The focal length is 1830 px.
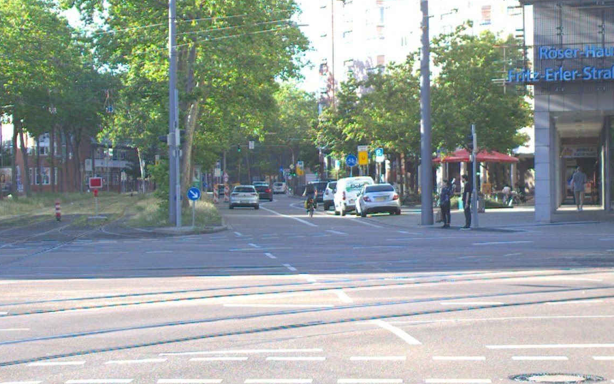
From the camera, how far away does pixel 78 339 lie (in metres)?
19.1

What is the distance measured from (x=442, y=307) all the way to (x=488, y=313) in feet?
4.31

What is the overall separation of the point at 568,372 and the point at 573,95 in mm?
50128

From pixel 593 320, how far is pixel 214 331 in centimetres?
413

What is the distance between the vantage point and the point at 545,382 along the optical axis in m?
14.3

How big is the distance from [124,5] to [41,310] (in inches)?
1757

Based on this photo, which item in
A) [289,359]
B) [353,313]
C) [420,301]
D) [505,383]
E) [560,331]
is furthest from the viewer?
[420,301]

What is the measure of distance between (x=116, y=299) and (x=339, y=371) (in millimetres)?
10359

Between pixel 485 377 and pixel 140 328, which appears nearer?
pixel 485 377

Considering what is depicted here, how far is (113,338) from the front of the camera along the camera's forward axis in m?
18.8

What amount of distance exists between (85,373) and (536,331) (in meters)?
5.37

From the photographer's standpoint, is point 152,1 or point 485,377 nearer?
point 485,377

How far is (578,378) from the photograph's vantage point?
14555mm

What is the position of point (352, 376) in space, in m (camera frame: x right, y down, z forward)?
(0.37, 1.47, 14.63)

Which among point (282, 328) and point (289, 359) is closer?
point (289, 359)

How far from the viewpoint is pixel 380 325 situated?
19970mm

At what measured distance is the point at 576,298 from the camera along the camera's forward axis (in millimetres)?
24158

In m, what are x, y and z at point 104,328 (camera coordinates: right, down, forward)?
(-2.22, 1.48, 20.17)

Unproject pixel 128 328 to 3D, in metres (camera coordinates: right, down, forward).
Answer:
(-1.96, 1.48, 20.15)

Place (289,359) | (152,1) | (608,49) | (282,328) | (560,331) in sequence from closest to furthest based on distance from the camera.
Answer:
(289,359)
(560,331)
(282,328)
(608,49)
(152,1)

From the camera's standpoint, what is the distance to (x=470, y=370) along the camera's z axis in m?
15.1

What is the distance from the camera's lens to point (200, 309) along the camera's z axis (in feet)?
73.4

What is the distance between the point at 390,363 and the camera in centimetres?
1578
